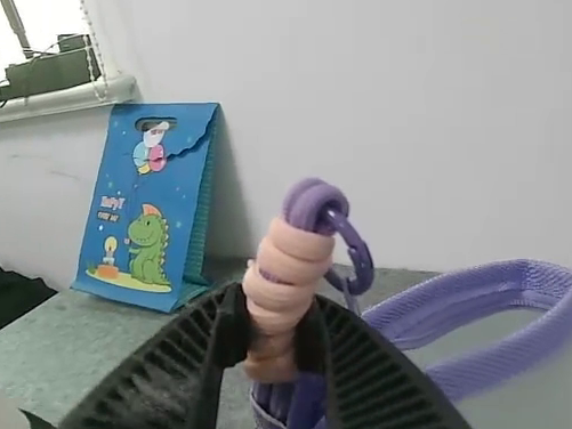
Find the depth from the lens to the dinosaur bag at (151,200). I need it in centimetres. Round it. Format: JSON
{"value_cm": 68}
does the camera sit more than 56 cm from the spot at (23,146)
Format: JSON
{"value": true}
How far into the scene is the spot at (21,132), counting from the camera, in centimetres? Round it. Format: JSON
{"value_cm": 91}
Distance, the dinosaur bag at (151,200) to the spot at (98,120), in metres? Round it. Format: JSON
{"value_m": 0.20}
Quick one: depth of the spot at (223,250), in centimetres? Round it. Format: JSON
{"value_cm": 76}
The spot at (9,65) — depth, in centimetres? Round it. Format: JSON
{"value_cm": 88}
